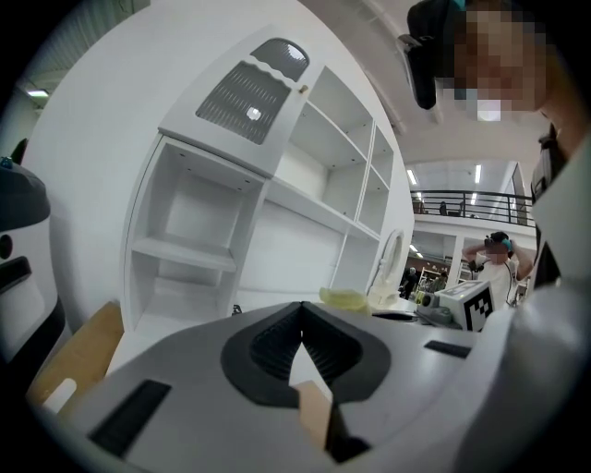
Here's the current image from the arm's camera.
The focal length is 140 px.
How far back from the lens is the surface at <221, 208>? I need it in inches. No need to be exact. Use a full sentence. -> In this image, the depth of the surface at <221, 208> is roughly 20 inches.
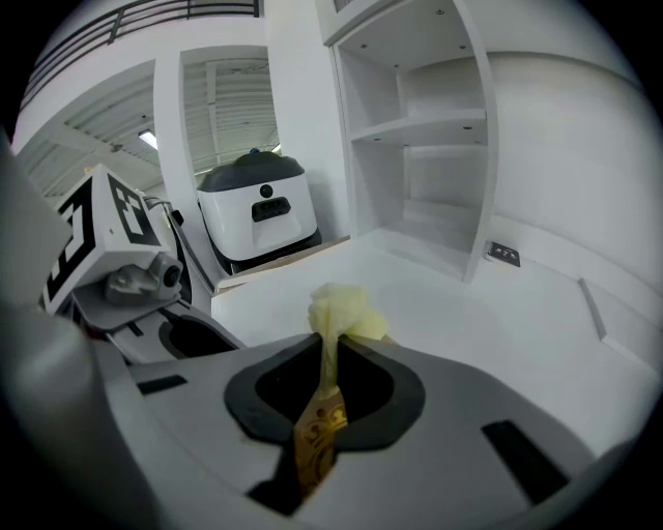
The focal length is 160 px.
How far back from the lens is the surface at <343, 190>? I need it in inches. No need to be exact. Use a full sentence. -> In this image, the depth of the surface at <343, 190> is roughly 30 inches.
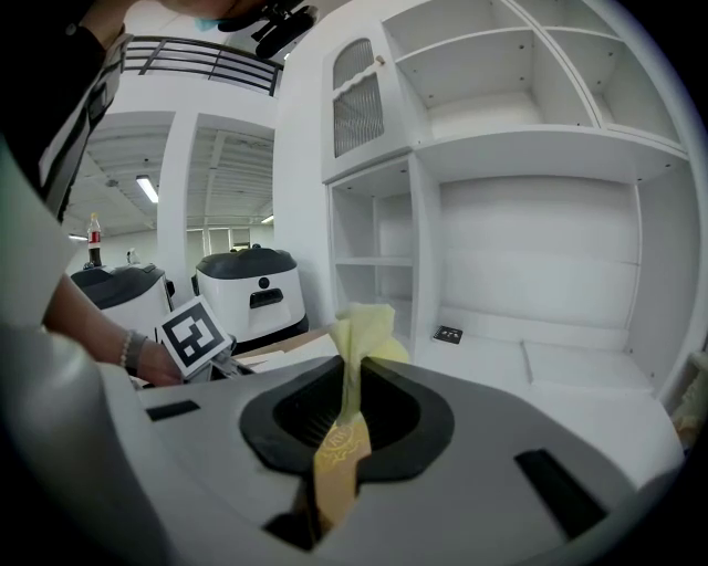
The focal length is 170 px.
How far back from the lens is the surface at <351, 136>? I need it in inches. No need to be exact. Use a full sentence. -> In this image, the depth of the surface at <351, 136> is roughly 15 inches.
